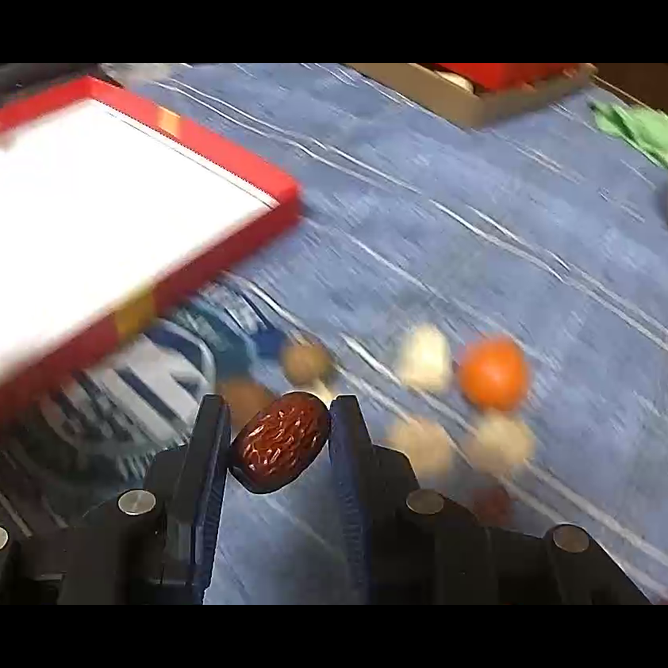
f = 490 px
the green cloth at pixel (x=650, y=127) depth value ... 44.2 cm
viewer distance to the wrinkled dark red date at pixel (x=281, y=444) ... 11.2 cm
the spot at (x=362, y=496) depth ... 8.1 cm
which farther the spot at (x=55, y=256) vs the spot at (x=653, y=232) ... The spot at (x=653, y=232)
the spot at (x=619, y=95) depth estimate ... 67.0 cm
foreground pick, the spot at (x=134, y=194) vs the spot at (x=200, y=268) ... The spot at (x=200, y=268)
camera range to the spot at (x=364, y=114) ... 40.8 cm
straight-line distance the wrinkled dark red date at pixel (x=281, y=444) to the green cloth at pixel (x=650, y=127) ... 57.0 cm
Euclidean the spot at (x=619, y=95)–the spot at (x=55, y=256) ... 87.1 cm
